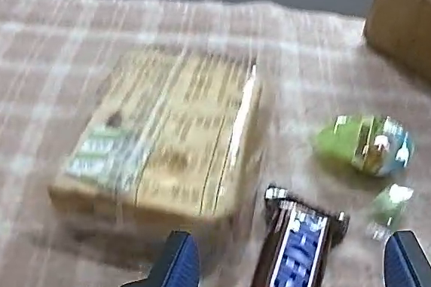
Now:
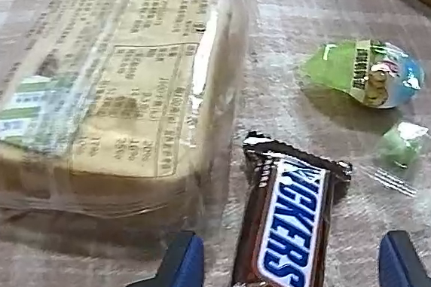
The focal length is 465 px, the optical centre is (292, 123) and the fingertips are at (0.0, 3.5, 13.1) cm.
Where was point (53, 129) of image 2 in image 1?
[123, 173]
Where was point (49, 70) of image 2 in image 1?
[115, 124]
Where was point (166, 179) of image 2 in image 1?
[207, 218]
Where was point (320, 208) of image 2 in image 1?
[320, 248]
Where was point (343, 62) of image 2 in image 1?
[348, 135]
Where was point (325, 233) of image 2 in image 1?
[322, 267]
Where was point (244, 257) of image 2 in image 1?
[259, 280]
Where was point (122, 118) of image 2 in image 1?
[176, 169]
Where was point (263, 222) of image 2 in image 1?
[276, 255]
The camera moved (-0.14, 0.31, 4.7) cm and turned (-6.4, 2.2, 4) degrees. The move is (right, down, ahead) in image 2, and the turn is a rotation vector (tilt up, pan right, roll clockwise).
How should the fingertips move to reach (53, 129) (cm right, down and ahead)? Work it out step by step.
In image 1: (123, 173)
Lens distortion: too large to triangulate
Depth ≈ 12.9 cm
Right of the camera ≈ -7.3 cm
Down from the camera ≈ 0.2 cm
From the fingertips = (right, down, depth) − fingertips = (-7.3, 0.2, 12.9) − (0.0, 3.5, 13.1) = (-7.3, -3.3, -0.2) cm
Between the fingers? no
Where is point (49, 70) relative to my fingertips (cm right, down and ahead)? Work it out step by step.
In image 1: (115, 124)
Lens distortion: too large to triangulate
Depth ≈ 14.4 cm
Right of the camera ≈ -8.4 cm
Down from the camera ≈ -1.8 cm
From the fingertips = (right, down, depth) − fingertips = (-8.4, -1.8, 14.4) − (0.0, 3.5, 13.1) = (-8.4, -5.3, 1.3) cm
Between the fingers? no
